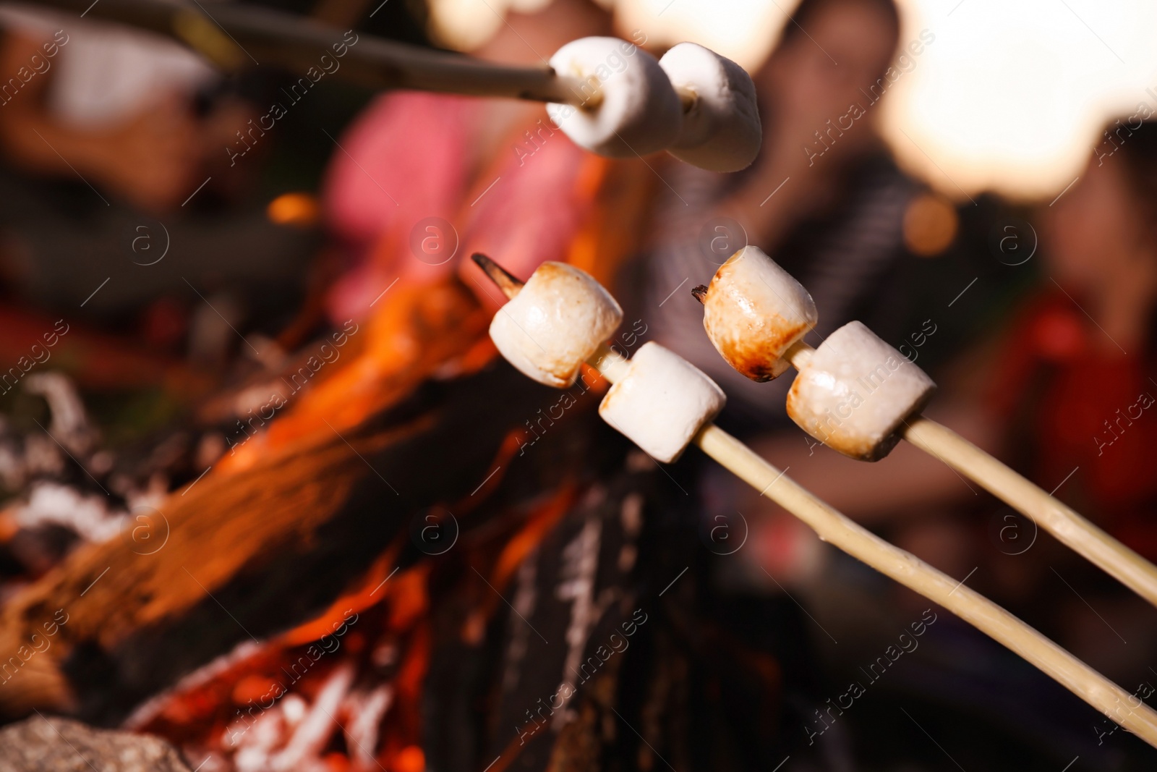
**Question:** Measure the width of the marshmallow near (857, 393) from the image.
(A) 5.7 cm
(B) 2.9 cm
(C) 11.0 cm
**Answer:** B

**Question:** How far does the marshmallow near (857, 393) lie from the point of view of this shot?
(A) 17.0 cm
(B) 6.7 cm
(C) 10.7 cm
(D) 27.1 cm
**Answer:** A

